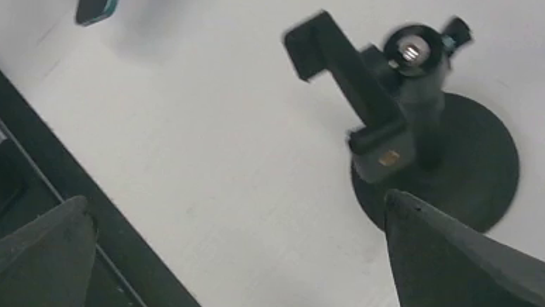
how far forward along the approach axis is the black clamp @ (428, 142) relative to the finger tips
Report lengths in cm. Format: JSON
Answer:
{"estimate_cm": 13.6}
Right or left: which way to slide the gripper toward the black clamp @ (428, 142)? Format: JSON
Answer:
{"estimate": "right"}
